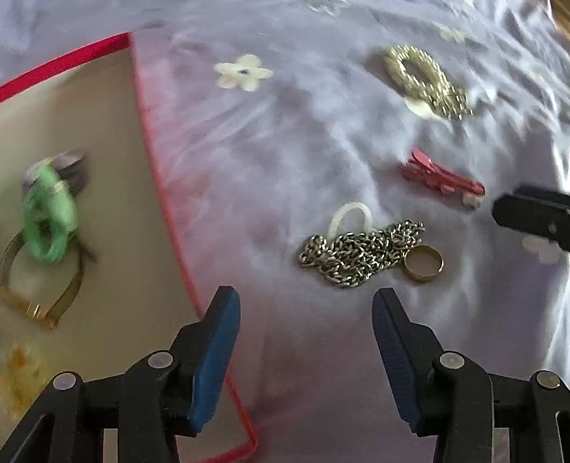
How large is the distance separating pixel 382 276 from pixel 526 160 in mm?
178

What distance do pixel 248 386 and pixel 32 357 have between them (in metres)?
0.107

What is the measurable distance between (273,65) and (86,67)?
0.510 ft

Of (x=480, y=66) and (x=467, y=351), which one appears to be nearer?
(x=467, y=351)

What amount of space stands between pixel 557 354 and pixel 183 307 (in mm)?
214

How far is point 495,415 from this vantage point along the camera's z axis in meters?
0.060

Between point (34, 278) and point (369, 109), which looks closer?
point (34, 278)

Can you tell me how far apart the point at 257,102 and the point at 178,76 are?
2.69 inches

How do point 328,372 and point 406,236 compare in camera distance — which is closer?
point 328,372

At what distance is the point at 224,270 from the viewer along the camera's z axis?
0.551ft

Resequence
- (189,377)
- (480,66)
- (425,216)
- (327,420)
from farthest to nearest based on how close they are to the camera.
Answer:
(480,66), (425,216), (327,420), (189,377)

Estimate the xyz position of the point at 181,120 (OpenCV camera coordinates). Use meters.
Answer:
(-0.070, -0.073, 0.212)

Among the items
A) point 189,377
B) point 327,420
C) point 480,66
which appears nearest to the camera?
point 189,377

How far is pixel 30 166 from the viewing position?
187 millimetres

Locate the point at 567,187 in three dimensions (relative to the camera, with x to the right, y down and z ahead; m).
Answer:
(0.234, -0.032, 0.209)

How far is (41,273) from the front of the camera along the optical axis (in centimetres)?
15.6

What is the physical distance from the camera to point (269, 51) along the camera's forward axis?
0.814 feet

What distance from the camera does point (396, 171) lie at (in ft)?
0.699

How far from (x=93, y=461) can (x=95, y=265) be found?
125 millimetres

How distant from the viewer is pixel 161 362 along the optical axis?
80 millimetres

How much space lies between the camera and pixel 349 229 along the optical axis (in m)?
0.187

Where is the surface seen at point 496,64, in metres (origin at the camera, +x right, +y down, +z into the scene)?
(0.228, -0.179, 0.284)

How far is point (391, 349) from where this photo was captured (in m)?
0.090
